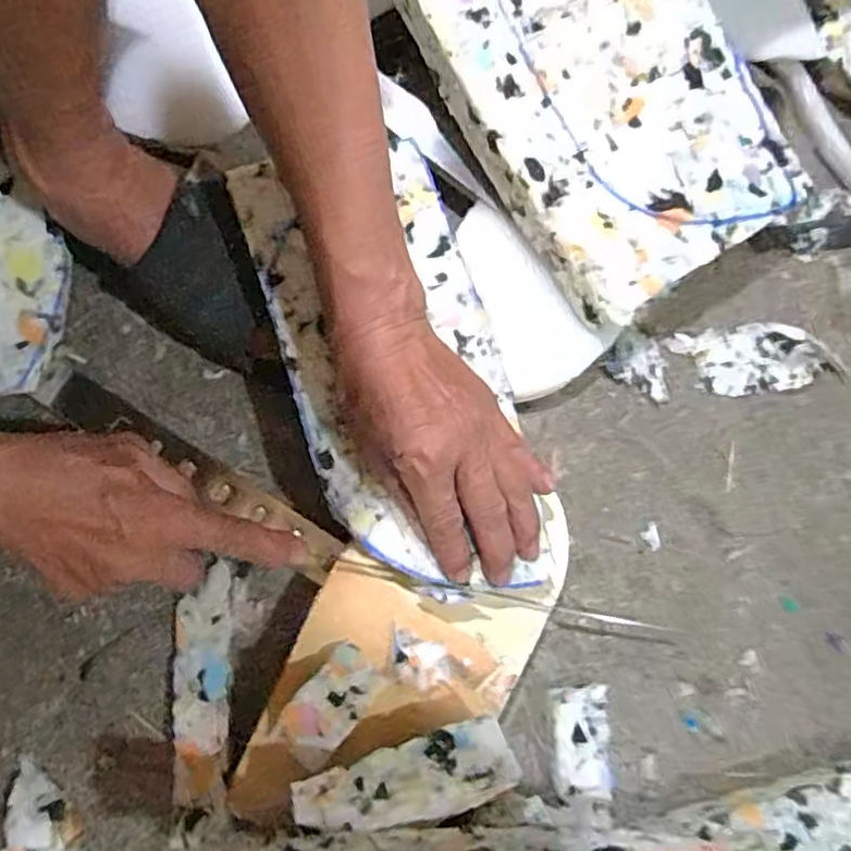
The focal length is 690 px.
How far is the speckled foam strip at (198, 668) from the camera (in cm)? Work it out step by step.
Endpoints: (215, 561), (207, 807)
Physical span ≈ 14.5 cm
Span in the image = √((215 - 207)² + (807 - 561)²) = 246 px
Distance from the camera = focal length × physical span / span in the image = 690 × 14.5 / 246 = 40.7 cm
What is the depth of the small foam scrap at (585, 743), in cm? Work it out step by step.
Endpoints: (578, 686), (585, 799)
Physical span ≈ 6.6 cm
Span in the image = √((585 - 578)² + (799 - 686)²) = 113 px
Distance from the camera = focal length × physical span / span in the image = 690 × 6.6 / 113 = 40.3 cm
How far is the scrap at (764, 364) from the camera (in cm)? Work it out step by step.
Endpoints: (663, 340), (844, 371)
Physical span ≈ 12.4 cm
Span in the image = √((844 - 663)² + (371 - 340)²) = 184 px
Distance from the camera = focal length × physical span / span in the image = 690 × 12.4 / 184 = 46.5 cm
